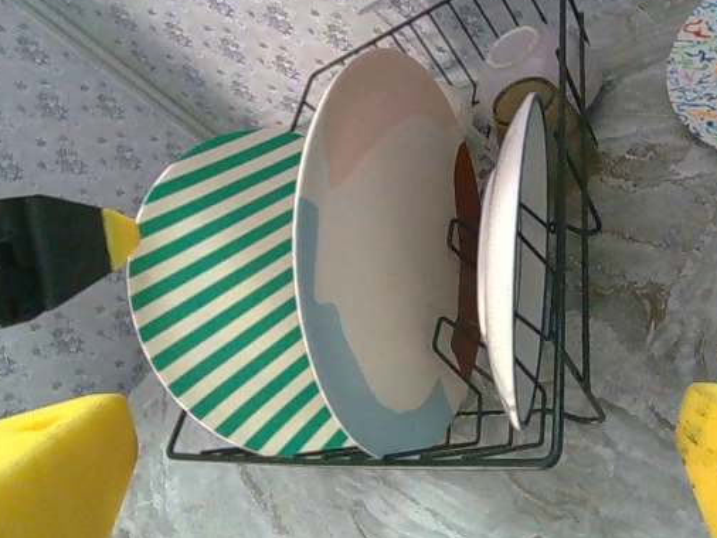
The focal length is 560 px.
Tell me the name of whichever is farther from the gripper's fingertips, the large pastel plate near <386, 249> or the green-striped plate near <221, 276>.
green-striped plate
To place the large pastel plate near <386, 249> at the smaller white plate near <512, 249>, which direction across the image would it travel, left or right?
right
To end up at the green-striped plate near <221, 276>, does the smaller white plate near <512, 249> have to move farther from the camera or closer to it?
farther
